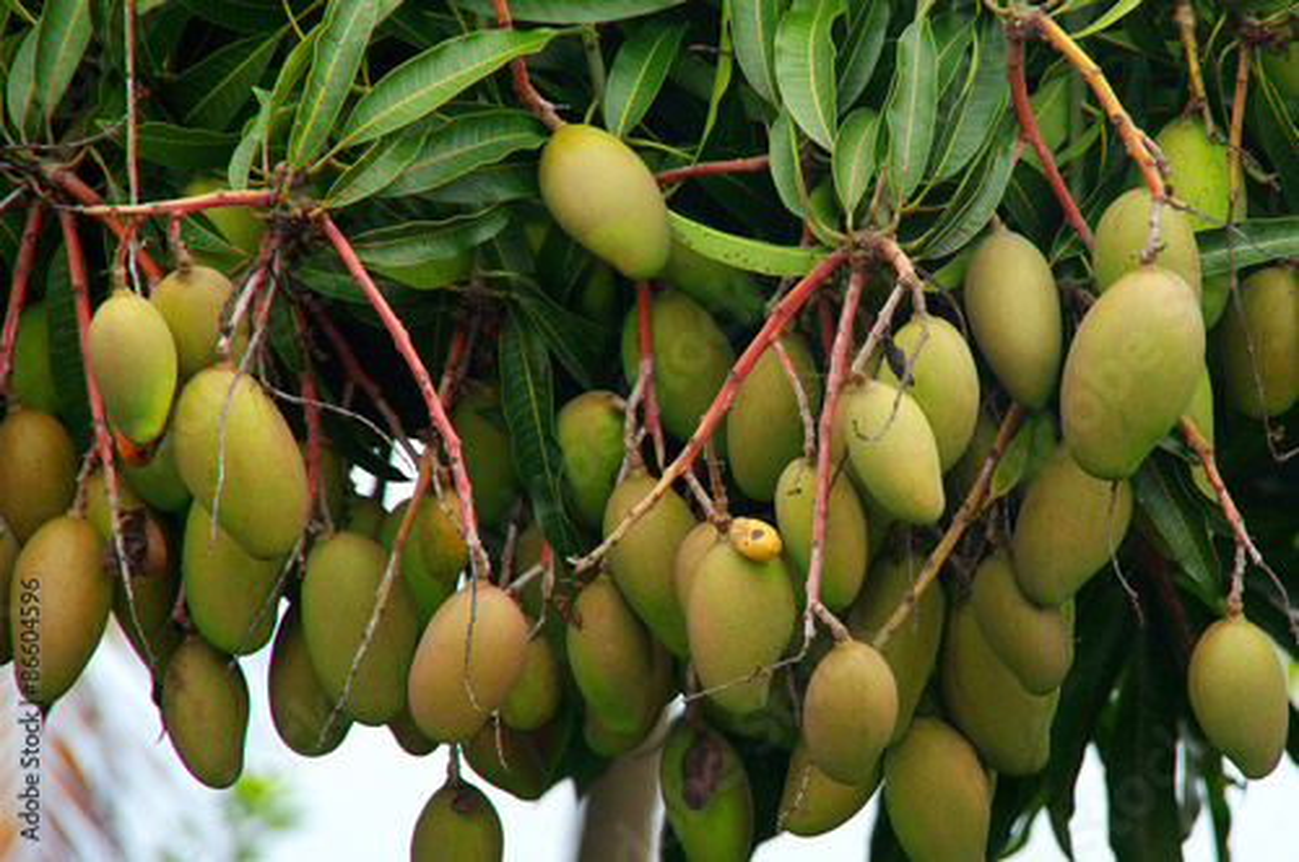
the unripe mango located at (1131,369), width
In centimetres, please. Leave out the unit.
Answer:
6.6
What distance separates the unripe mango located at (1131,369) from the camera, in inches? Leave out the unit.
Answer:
42.0
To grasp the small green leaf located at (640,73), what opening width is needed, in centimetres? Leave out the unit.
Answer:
3.1
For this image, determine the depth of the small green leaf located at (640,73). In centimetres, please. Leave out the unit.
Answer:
120.3
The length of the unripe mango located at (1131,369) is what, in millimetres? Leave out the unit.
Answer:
112
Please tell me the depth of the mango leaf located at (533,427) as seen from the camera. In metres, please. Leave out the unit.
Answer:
1.223
